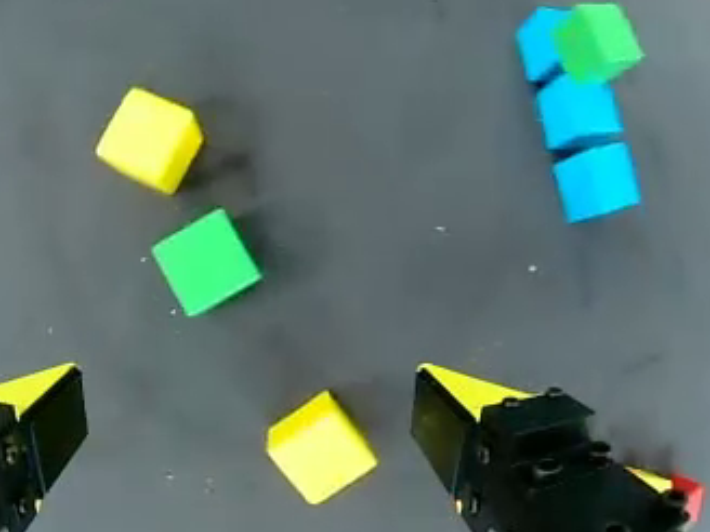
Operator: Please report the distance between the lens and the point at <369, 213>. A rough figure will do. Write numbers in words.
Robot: eight inches
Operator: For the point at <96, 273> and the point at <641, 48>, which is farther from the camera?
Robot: the point at <641, 48>
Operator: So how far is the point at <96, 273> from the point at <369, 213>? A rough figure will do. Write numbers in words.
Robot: five inches
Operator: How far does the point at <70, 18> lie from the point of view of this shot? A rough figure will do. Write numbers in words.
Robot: seven inches
